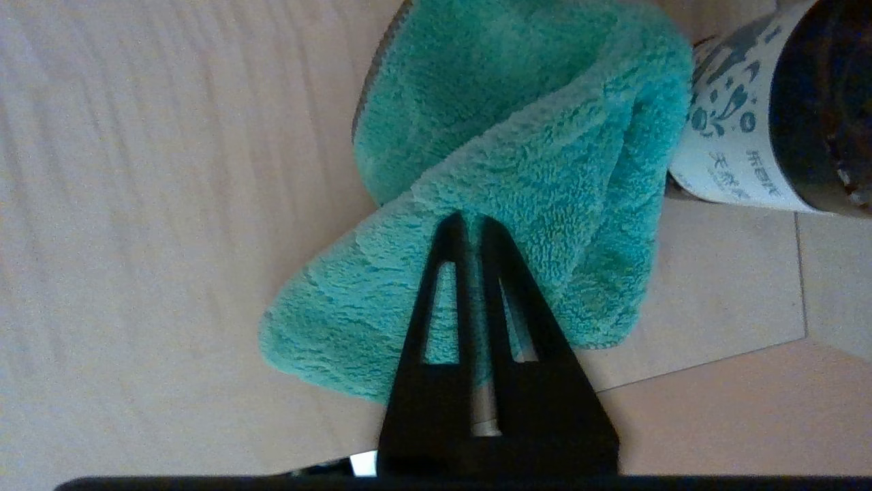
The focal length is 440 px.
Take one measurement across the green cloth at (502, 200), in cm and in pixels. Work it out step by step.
True size ≈ 12.4 cm
Endpoints: (357, 159), (655, 243)
Size in the image = sqrt((655 - 357)^2 + (243 - 159)^2) = 310 px
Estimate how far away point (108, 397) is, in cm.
21.3
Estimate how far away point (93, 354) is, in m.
0.21
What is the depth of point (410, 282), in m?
0.16
